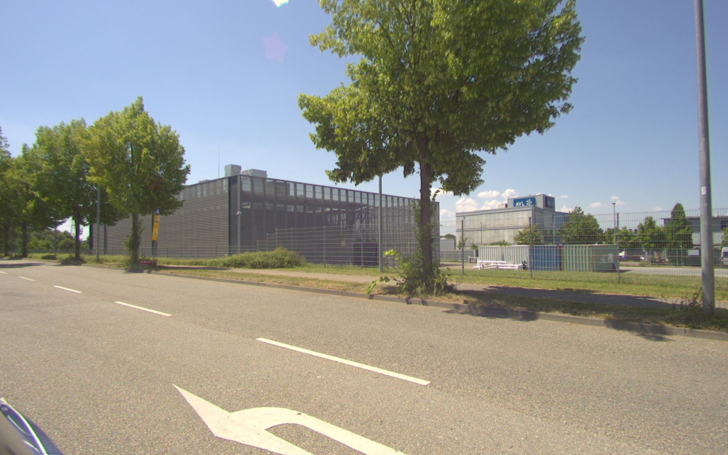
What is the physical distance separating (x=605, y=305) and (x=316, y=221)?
3624 centimetres

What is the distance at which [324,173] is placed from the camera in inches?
429

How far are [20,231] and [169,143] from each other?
4297 cm

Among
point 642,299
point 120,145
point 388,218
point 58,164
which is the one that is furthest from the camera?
point 388,218

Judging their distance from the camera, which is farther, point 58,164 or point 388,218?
point 388,218

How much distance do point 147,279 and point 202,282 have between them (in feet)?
10.4

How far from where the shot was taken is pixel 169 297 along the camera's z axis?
35.2 feet

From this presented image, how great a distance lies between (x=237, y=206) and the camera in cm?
3593

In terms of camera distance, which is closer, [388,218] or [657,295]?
[657,295]

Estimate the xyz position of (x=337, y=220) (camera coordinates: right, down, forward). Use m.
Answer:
(-2.93, -0.80, 44.94)

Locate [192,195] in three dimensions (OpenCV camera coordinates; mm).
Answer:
(-17242, -3160, 41279)

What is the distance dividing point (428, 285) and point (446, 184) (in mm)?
3470

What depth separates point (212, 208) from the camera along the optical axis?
1525 inches

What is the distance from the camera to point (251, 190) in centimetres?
3688

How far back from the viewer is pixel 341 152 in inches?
420

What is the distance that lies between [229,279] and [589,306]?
10.8 meters

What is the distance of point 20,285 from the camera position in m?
14.5

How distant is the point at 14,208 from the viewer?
1536 inches

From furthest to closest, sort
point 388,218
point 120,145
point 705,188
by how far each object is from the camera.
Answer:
point 388,218
point 120,145
point 705,188

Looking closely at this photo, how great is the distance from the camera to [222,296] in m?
10.6

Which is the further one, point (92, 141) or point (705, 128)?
point (92, 141)

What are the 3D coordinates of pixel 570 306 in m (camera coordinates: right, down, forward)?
(3.86, 1.42, 7.69)

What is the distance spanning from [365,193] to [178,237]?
21.0 m
